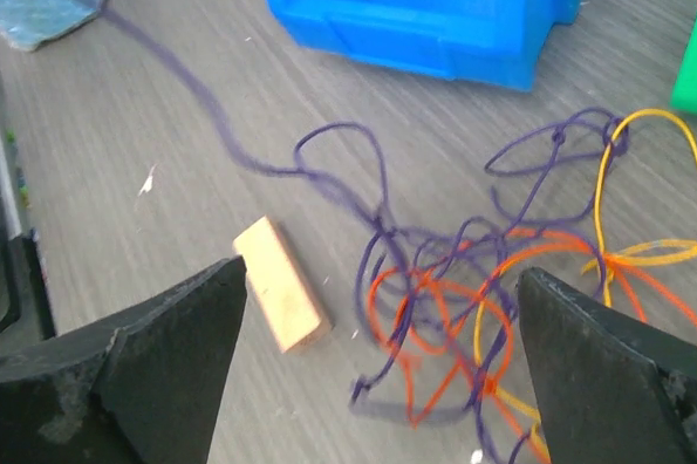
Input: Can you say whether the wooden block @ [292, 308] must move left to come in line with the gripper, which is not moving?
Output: Nope.
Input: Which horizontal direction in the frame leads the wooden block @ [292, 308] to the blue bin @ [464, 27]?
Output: Right.
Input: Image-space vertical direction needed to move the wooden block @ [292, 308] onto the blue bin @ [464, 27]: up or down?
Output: Up.
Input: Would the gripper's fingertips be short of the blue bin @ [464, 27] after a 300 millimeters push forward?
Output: Nope.
